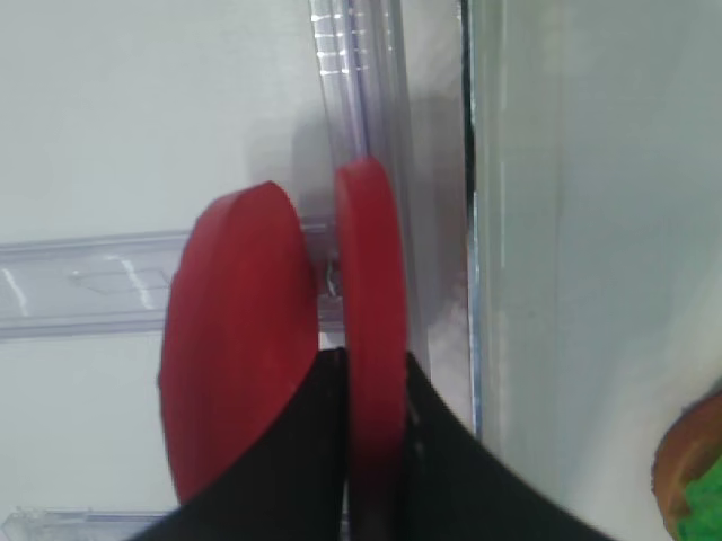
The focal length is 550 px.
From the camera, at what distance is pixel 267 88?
0.148m

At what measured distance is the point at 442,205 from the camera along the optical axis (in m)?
0.158

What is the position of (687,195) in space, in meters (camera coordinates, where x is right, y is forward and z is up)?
(0.087, 0.149, 0.013)

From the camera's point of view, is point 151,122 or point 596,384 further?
point 596,384

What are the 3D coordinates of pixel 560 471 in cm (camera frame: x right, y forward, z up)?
(7.1, 20.0, -8.1)

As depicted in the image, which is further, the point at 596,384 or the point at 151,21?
the point at 596,384

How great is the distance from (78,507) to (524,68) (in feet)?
0.801

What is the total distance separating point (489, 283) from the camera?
168 millimetres

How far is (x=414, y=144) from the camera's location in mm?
151

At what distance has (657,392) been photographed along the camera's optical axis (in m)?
0.180

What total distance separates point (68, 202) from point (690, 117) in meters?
0.175

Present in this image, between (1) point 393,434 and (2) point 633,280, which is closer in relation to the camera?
(1) point 393,434

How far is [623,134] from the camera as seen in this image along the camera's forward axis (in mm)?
144

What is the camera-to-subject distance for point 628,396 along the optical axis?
18.2cm

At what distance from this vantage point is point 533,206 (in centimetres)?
15.6

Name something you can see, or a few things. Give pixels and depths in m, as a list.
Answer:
- tomato slice (370,258): 0.084 m

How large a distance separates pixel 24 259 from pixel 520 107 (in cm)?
16.0

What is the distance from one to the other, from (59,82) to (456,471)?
145 mm
